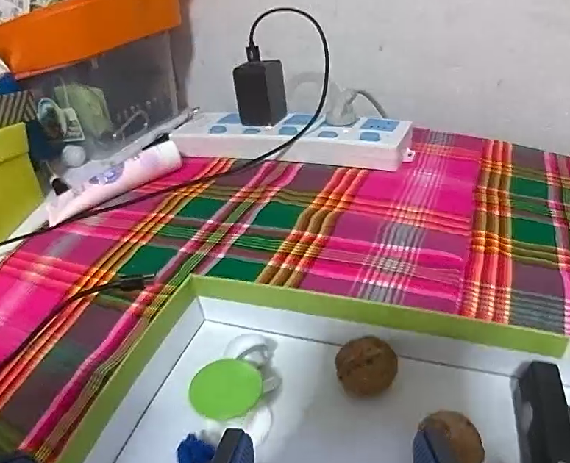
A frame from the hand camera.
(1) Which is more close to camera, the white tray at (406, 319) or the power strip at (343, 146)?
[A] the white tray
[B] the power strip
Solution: [A]
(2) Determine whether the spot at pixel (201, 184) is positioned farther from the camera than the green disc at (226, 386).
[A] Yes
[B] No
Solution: [A]
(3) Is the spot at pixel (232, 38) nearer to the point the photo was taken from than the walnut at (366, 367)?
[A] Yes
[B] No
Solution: [B]
